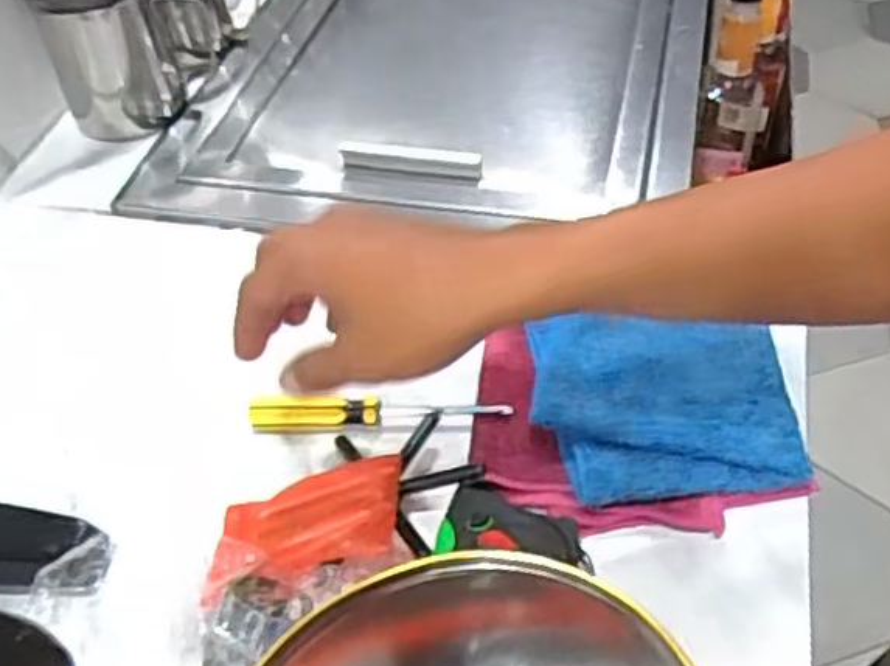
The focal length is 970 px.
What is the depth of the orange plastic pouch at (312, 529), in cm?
48.3
